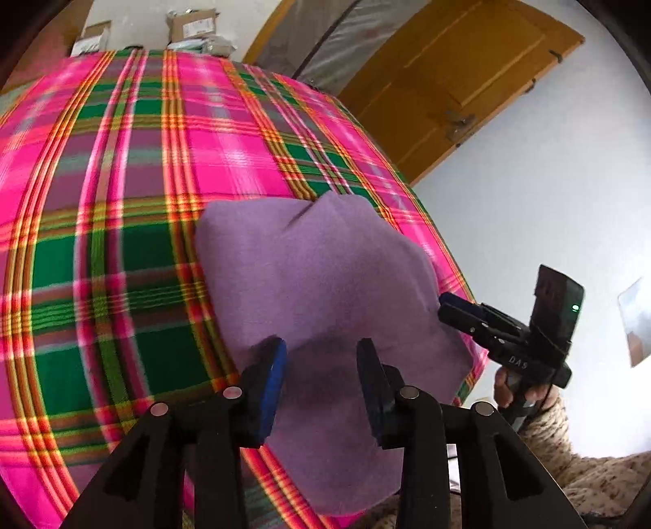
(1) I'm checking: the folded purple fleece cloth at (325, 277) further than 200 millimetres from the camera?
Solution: No.
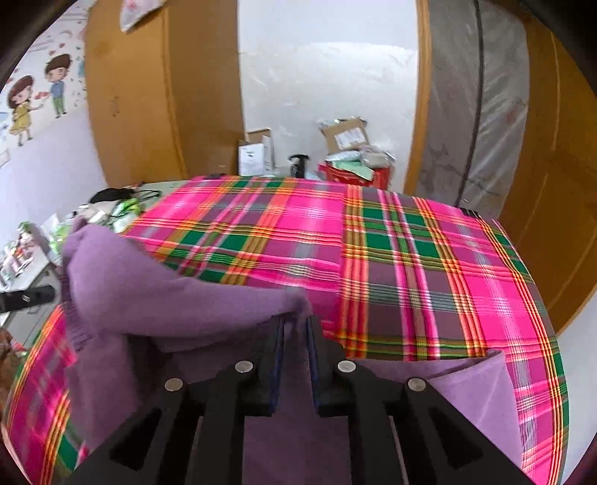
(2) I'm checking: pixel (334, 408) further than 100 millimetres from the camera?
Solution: No.
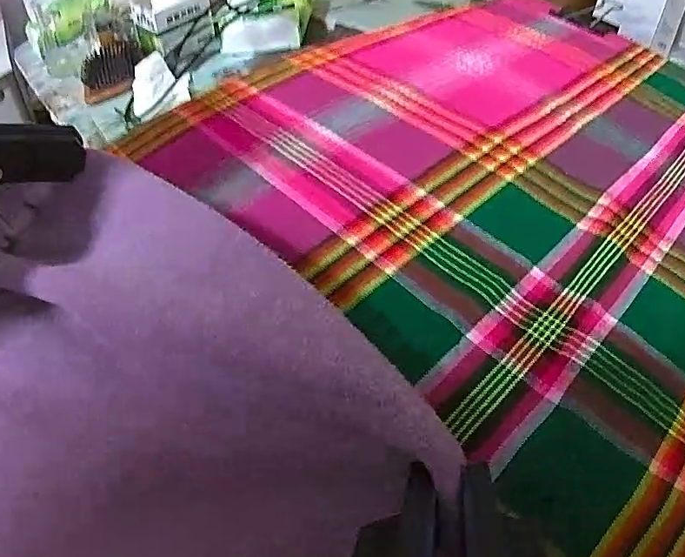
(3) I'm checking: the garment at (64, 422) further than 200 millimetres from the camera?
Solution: No.
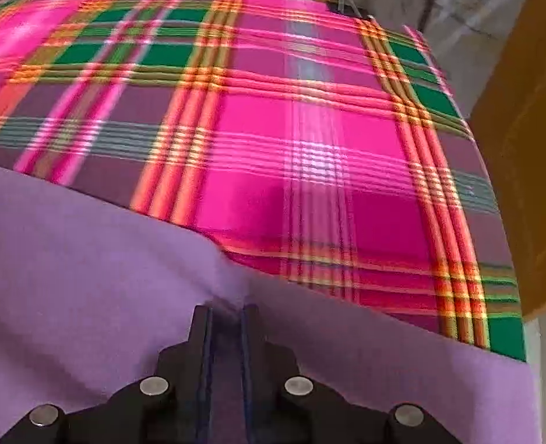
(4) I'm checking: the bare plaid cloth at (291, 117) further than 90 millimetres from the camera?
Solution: Yes.
